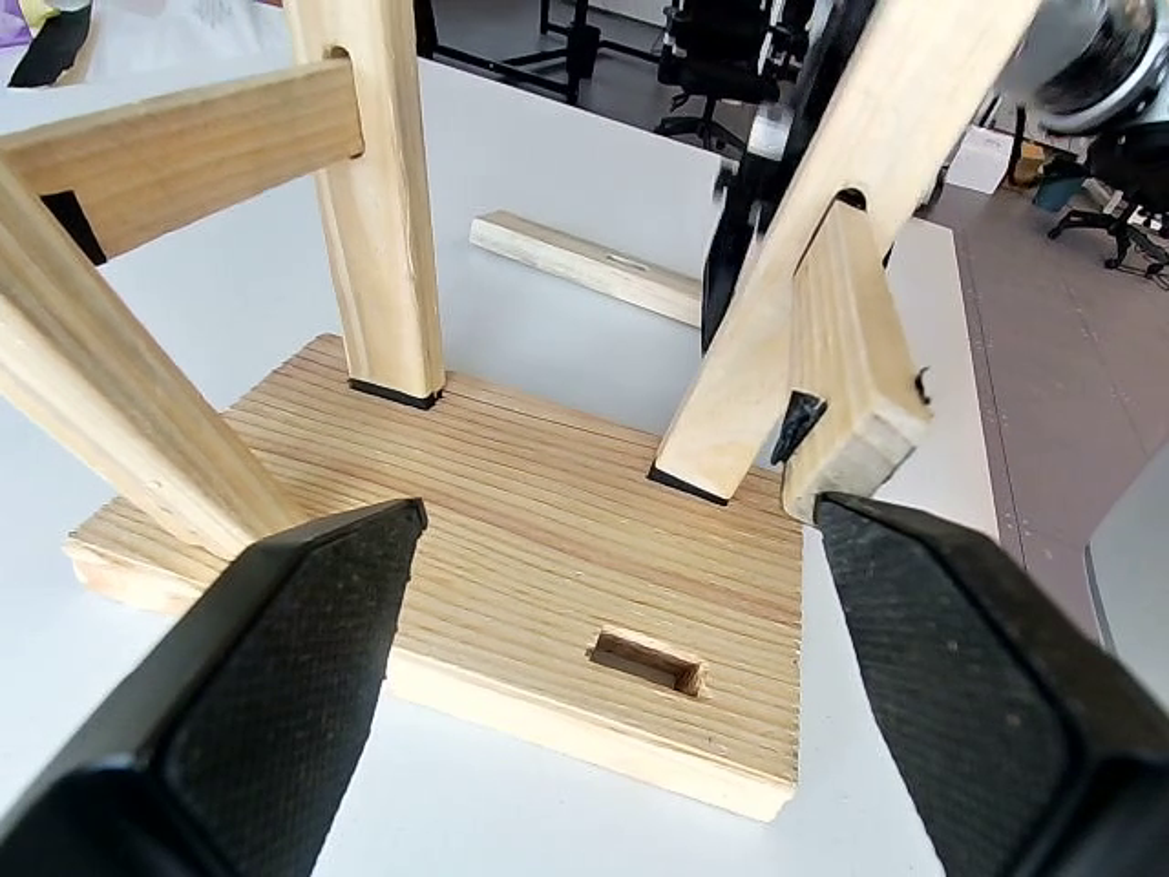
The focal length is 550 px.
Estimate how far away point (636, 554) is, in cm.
20.4
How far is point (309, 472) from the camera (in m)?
0.203
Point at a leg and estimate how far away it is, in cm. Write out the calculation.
Pixel: (375, 200)
Edge pixels: (322, 207), (427, 195)
Apparent size = √((427 - 322)² + (207 - 195)²) = 106 px
True size ≈ 3.6 cm
Distance from the camera = focal length × true size / apparent size = 550 × 3.6 / 106 = 18.7 cm
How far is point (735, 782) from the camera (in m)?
0.167
